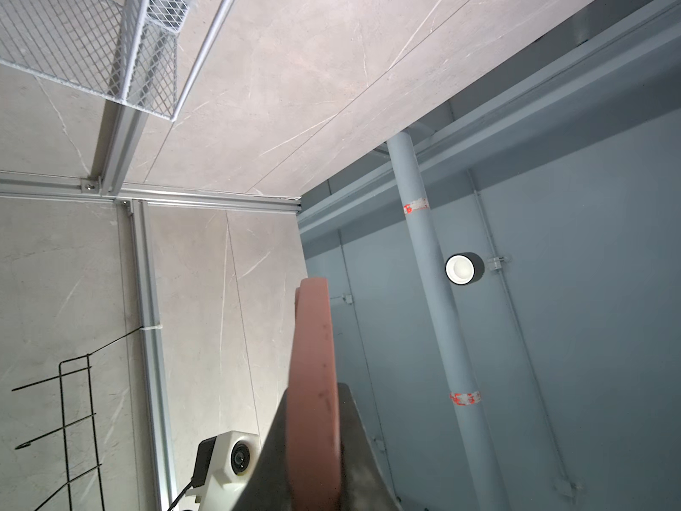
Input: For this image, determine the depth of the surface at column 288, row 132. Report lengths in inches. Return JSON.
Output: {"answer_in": 21.9}
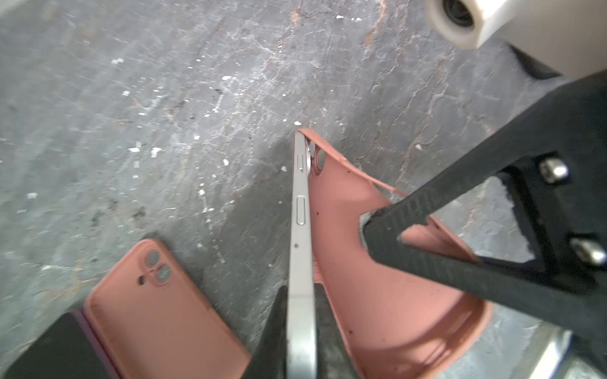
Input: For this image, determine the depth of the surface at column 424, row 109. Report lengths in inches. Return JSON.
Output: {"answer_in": 9.0}
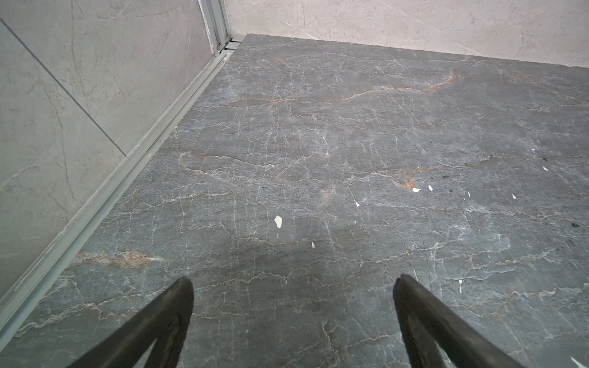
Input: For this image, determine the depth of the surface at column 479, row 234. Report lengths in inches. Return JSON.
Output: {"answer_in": 6.6}
